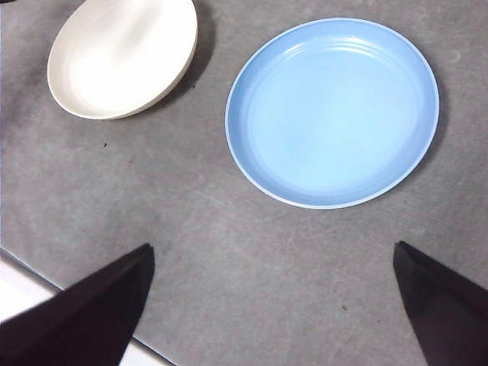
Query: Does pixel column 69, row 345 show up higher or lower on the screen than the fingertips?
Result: lower
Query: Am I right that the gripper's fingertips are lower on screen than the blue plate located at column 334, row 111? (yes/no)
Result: yes
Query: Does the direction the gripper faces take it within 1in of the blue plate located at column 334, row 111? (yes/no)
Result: no
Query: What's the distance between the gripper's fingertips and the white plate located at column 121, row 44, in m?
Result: 0.445m
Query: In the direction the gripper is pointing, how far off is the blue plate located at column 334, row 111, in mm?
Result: 266mm
